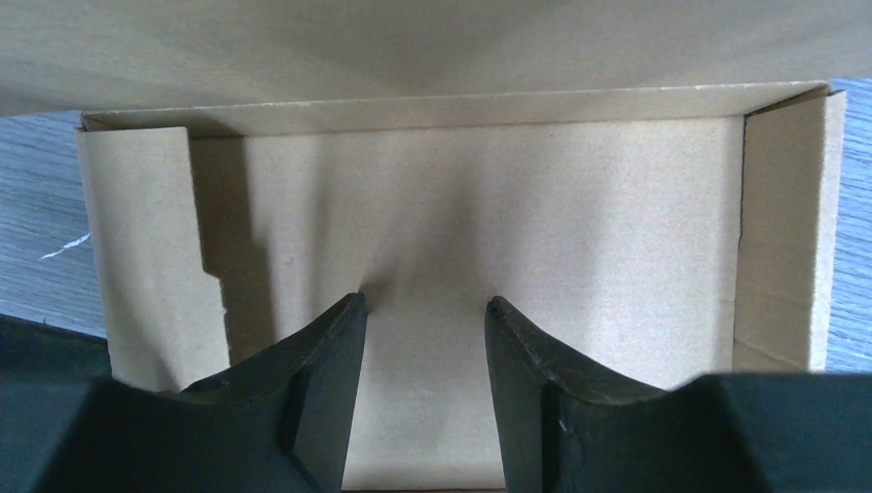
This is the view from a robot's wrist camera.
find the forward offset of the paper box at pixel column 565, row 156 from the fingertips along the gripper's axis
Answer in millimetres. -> 32mm
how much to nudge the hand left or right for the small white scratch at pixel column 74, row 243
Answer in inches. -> Left 4.7in
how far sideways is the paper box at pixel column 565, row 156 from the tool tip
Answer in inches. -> Right 1.8in
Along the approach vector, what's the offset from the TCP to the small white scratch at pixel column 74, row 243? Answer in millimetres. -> 18mm
